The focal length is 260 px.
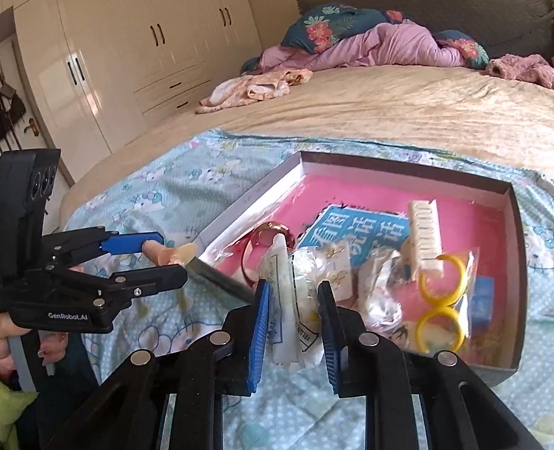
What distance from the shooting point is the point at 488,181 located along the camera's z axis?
0.750 feet

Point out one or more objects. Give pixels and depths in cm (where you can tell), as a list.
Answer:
- blue printed card (351,234): 26.5 cm
- box (519,251)
- wardrobe (125,50): 151.8 cm
- orange bracelet (170,257)
- clear packet (296,328)
- white comb clip (424,238): 19.1 cm

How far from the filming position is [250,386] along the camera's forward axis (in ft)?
0.212

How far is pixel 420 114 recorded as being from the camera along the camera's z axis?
19.40 inches

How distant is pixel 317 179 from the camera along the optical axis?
36.8 cm

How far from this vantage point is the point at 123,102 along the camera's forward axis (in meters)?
1.711

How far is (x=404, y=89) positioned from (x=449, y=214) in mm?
656

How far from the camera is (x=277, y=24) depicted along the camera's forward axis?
7.084 ft

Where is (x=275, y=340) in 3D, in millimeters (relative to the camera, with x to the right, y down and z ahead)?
(-1, 56, 118)

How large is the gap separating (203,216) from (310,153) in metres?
0.182

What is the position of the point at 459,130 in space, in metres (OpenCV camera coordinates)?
(0.359, -0.189, 0.402)

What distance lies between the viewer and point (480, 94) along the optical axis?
557mm

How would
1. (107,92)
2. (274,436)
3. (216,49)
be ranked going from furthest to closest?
(216,49) → (107,92) → (274,436)

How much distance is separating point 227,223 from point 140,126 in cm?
212.4

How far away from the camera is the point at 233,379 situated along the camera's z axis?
6.3cm

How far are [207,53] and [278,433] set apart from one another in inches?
107.95

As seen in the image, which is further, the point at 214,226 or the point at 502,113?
the point at 502,113

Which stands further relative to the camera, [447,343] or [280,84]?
[280,84]
